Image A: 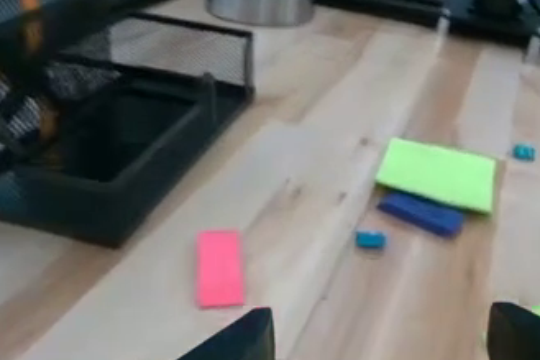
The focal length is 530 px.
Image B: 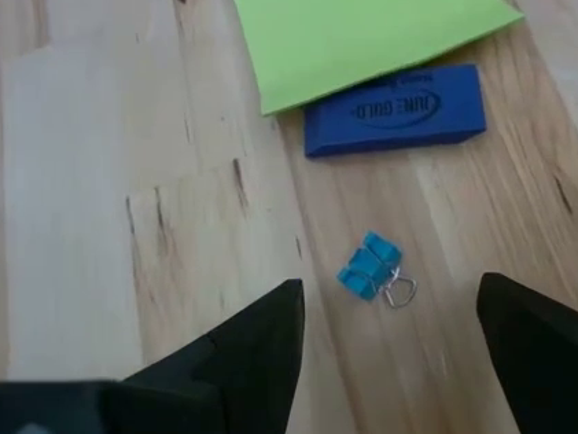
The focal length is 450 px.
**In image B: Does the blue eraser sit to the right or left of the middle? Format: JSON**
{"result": "right"}

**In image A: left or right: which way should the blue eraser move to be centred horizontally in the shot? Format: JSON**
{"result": "left"}

